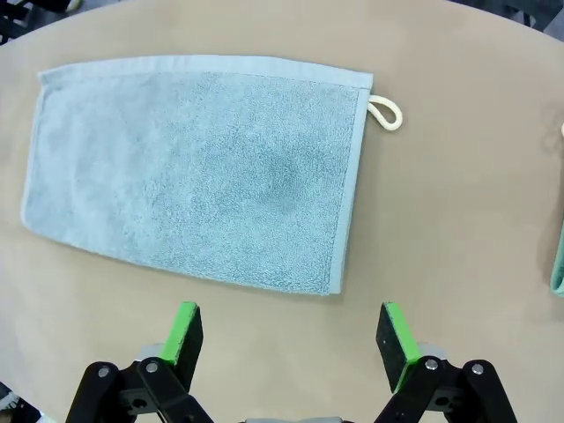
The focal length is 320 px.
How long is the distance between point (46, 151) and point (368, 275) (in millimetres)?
357

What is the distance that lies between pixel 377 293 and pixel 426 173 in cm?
10.2

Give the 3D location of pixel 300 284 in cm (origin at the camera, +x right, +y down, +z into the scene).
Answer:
(1.4, 5.3, 25.2)

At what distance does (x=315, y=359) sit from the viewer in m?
0.264

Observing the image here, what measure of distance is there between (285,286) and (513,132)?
228 mm

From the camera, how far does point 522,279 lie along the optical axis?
0.721 feet

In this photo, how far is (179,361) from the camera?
9.7 cm

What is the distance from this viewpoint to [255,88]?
0.235 m

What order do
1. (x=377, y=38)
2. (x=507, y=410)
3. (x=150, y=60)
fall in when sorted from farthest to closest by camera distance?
(x=150, y=60) → (x=377, y=38) → (x=507, y=410)

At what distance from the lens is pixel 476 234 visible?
0.223 m

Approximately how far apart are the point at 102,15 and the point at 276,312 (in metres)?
0.346

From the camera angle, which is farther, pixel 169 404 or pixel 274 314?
pixel 274 314

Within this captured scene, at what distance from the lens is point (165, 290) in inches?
10.97

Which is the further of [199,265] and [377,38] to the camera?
[199,265]

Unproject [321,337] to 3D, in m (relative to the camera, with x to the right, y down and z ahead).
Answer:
(0.033, 0.103, 0.259)

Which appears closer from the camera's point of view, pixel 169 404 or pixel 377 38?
pixel 169 404

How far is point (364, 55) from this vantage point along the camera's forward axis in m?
0.218

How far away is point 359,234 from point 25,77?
0.428m

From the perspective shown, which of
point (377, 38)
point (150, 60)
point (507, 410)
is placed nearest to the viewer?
point (507, 410)

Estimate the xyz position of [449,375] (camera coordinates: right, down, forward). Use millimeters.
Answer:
(56, 53, 87)

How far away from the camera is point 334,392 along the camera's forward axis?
0.874 feet

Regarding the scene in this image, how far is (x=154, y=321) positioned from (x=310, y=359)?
0.155 metres

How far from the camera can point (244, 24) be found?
9.00 inches
